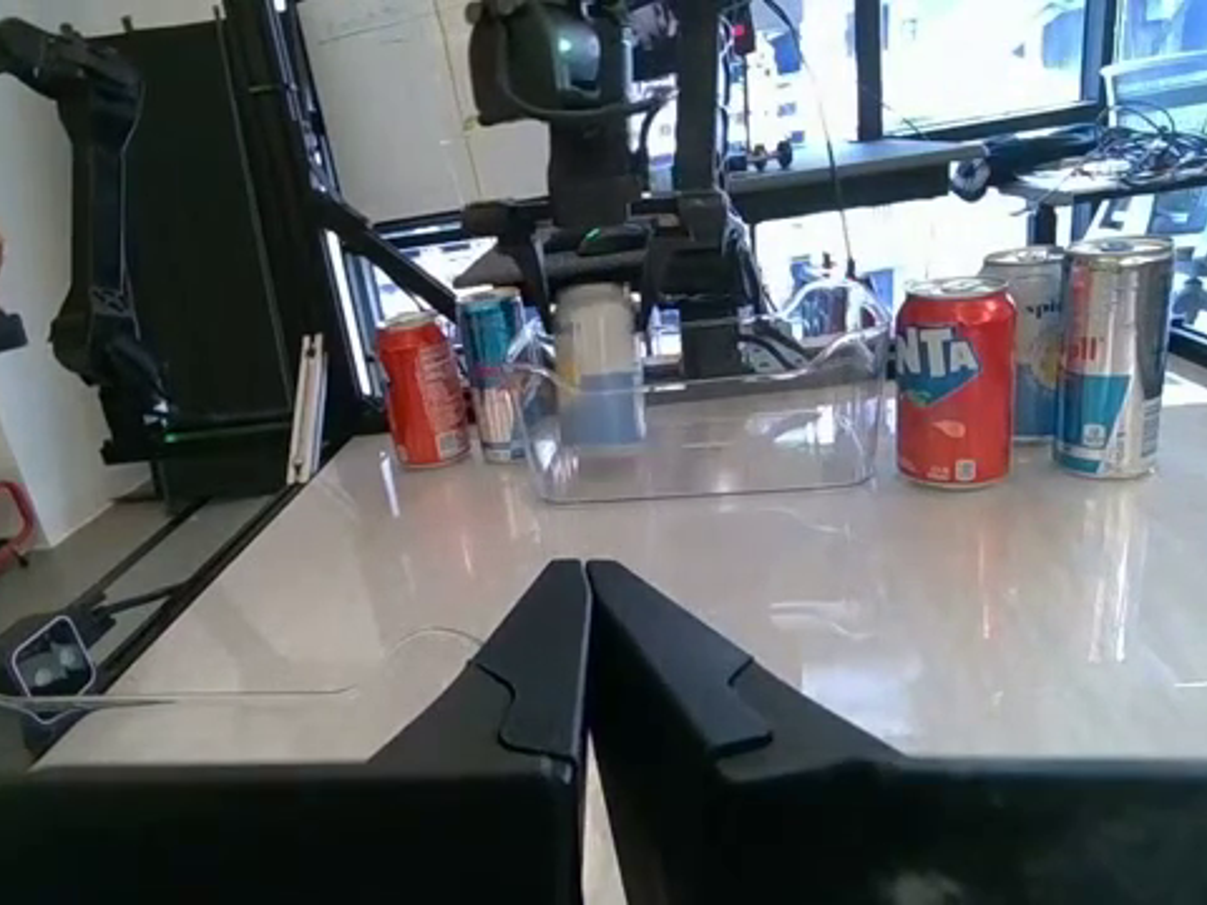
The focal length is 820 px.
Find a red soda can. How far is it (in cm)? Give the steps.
Position in the image: (956, 318)
Endpoints: (956, 280), (956, 486)
Size in pixels = 486 − 280 = 206 px
Actual size ≈ 12.5 cm
Distance = focal length × actual size ÷ size in pixels = 820 × 12.5 ÷ 206 = 49.8 cm
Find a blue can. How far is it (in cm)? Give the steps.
Position in the image: (491, 310)
Endpoints: (491, 292), (491, 461)
Size in pixels = 461 − 292 = 169 px
Actual size ≈ 13.9 cm
Distance = focal length × actual size ÷ size in pixels = 820 × 13.9 ÷ 169 = 67.4 cm
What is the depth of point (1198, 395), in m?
0.57
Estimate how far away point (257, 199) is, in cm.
77.5
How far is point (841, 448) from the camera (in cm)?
55.9
